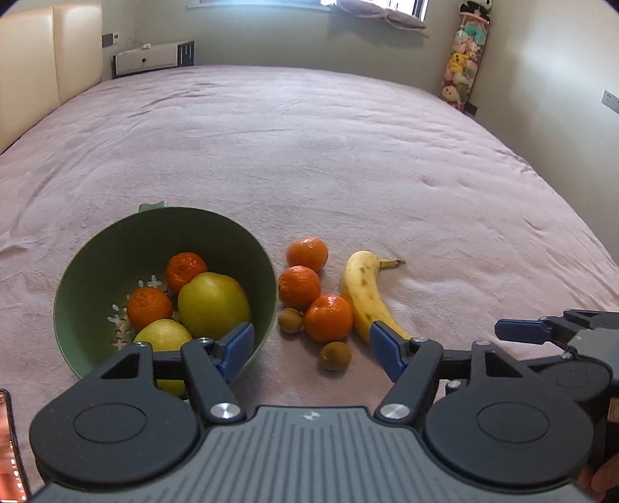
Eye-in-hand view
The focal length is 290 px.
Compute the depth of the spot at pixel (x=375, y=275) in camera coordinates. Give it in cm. I'd estimate 30.5 centimetres.
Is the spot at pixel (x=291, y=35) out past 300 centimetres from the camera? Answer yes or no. No
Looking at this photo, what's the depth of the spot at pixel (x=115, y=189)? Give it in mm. 396 millimetres or so.
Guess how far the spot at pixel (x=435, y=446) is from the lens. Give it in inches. The camera is 1.8 inches from the spot at pixel (x=435, y=446).
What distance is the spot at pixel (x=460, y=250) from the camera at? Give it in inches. Its depth is about 15.3 inches.
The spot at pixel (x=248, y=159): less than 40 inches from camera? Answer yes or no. Yes
